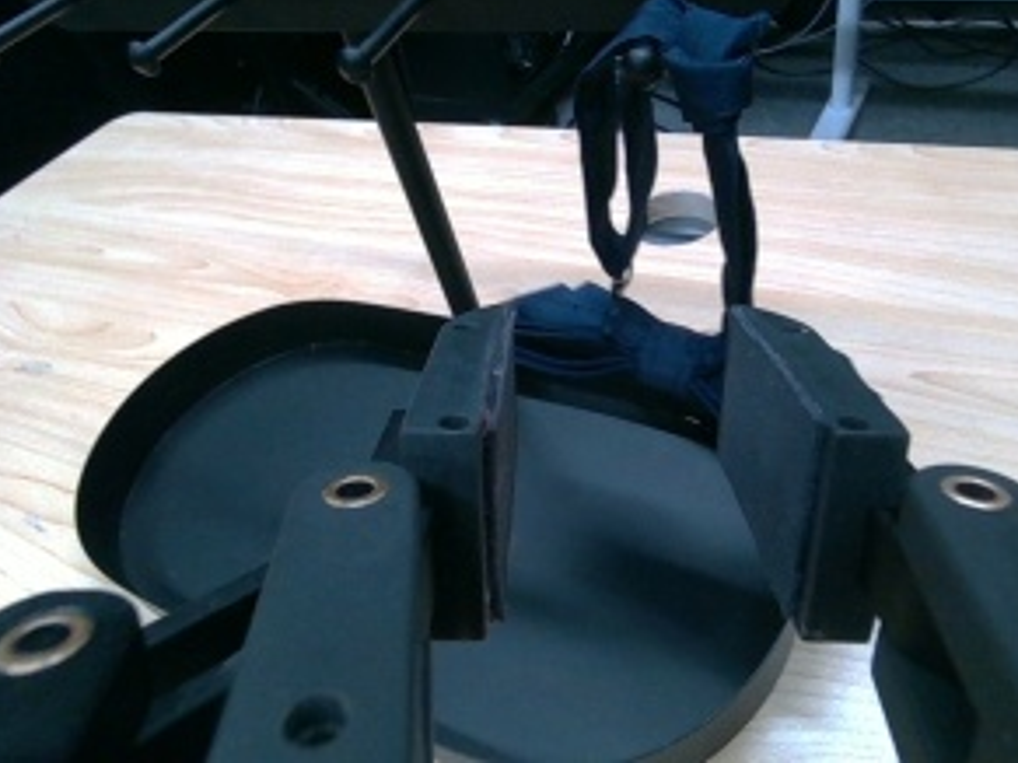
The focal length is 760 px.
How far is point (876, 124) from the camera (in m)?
1.51
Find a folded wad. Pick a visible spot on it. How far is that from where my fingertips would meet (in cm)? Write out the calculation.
Where the fingertips would meet: pixel (618, 387), depth ≈ 11.2 cm
Folded wad: pixel (606, 344), depth ≈ 21.8 cm
Forward = object depth - fingertip depth = 21.8 - 11.2 = 10.6 cm
Right of the fingertips ≈ 0.5 cm
Down from the fingertips ≈ -0.6 cm
Distance = sqrt(forward^2 + right^2 + down^2) = sqrt(10.6^2 + 0.5^2 + (-0.6)^2) = 10.6 cm
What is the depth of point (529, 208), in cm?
44.3
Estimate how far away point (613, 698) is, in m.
0.23
